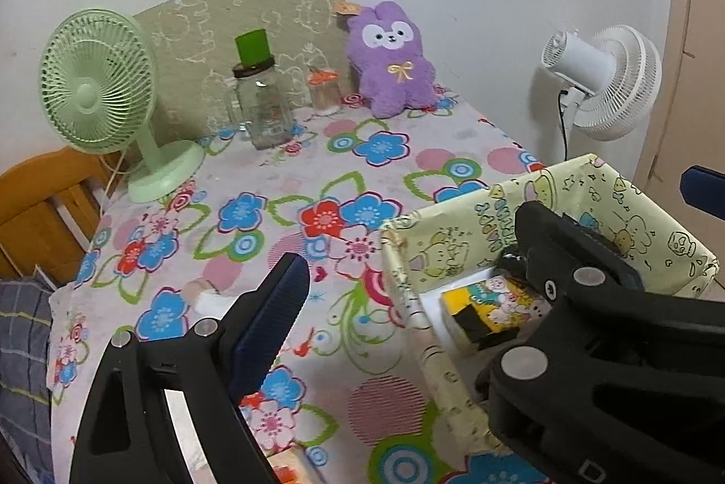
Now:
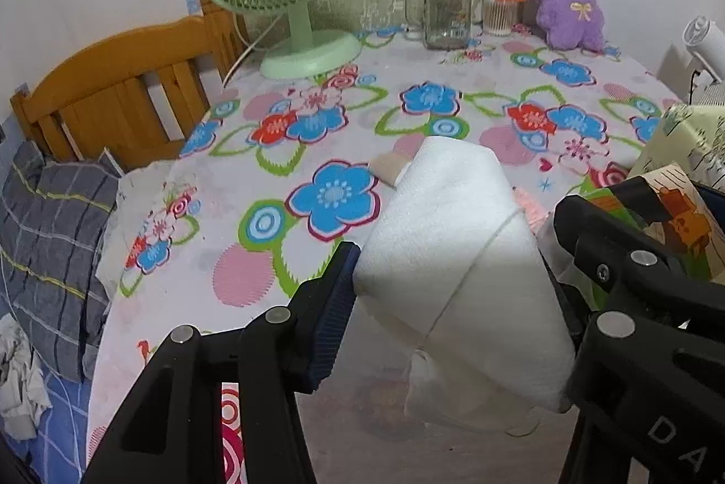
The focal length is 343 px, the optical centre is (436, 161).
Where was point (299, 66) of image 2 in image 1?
[154, 186]
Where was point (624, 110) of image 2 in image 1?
[430, 183]
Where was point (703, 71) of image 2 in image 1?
[570, 89]
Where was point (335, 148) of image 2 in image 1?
[166, 276]
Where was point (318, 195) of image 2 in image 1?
[153, 321]
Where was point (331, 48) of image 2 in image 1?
[178, 163]
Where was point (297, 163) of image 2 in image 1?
[143, 292]
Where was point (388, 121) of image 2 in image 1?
[204, 244]
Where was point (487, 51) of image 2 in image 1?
[307, 140]
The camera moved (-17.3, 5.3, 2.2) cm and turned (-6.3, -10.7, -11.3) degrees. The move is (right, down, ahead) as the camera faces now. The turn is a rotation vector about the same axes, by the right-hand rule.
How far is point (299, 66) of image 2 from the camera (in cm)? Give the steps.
In image 1: (154, 186)
Lens distortion: too large to triangulate
Depth by eye ≈ 46.8 cm
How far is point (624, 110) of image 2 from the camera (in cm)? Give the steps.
In image 1: (430, 183)
Lens distortion: too large to triangulate
Depth by eye ≈ 39.4 cm
